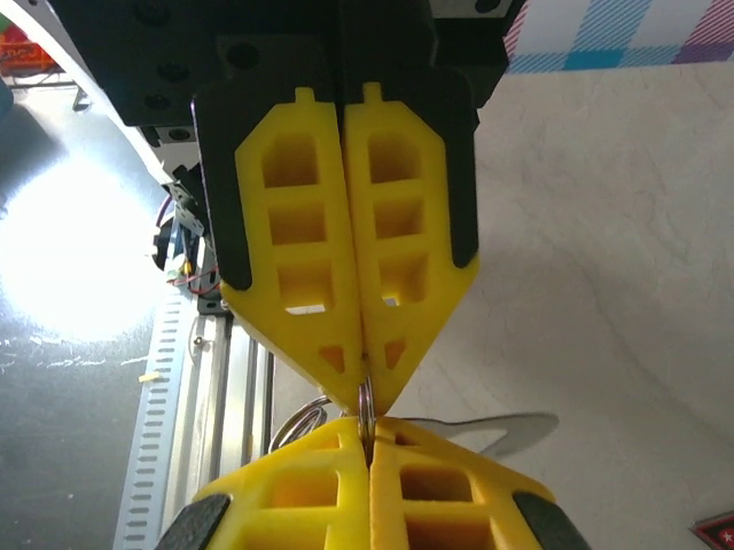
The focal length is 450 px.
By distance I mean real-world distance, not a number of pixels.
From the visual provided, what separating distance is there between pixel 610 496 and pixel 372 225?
1.444ft

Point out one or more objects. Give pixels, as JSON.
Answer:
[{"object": "red-and-black tag", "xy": [718, 534]}, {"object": "keyring", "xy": [366, 401]}]

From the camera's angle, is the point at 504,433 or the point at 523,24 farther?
the point at 523,24

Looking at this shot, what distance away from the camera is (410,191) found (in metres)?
0.088

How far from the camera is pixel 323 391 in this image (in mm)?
94

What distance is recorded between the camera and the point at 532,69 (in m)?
0.717

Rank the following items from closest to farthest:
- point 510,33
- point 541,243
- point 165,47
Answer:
point 165,47, point 541,243, point 510,33

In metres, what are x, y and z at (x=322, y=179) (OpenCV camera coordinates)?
(-0.007, -0.018, 0.085)

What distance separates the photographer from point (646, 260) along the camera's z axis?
20.10 inches

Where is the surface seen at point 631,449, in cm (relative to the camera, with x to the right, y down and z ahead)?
(25.4, 16.3, 42.1)

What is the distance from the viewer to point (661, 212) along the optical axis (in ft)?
1.768

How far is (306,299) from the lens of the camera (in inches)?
3.82

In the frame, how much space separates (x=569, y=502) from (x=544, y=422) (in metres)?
0.071

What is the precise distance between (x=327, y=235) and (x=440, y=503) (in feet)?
0.163

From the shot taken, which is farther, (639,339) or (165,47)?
(639,339)

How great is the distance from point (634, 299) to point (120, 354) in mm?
562

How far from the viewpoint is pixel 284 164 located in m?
0.088

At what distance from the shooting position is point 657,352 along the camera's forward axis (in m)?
0.461
